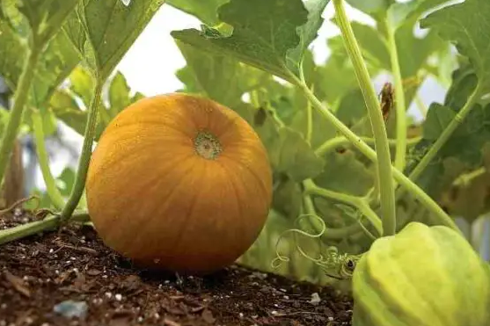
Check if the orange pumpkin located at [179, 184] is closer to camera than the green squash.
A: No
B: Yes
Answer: A
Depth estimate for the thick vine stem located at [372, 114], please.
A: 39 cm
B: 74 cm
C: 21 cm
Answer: B
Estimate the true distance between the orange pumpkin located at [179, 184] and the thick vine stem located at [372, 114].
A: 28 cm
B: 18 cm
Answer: B
